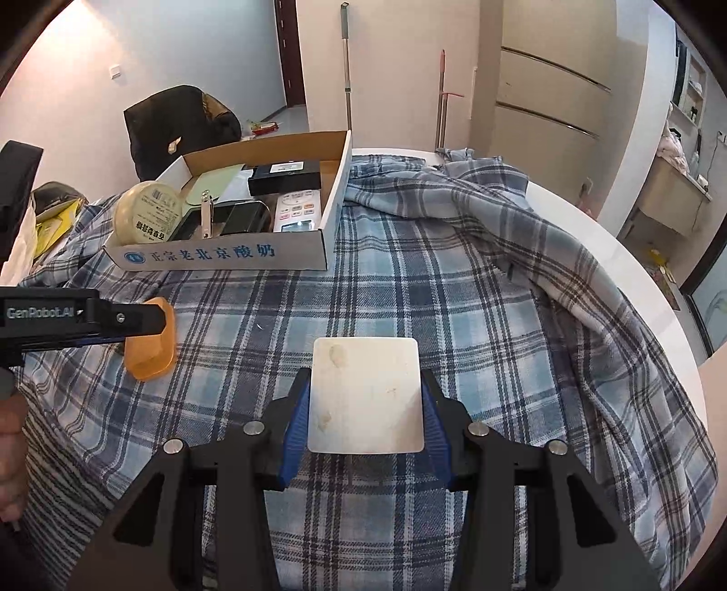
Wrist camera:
Seen from the camera, of pixel column 243, row 454 and pixel column 186, row 342 the further one is pixel column 186, row 342.
Looking through the camera, pixel column 542, row 384 is about 14.1 cm away.
Pixel column 172, row 175 has a depth from the camera of 27.6 cm.
The depth of pixel column 286, row 453 is 6.8 cm.
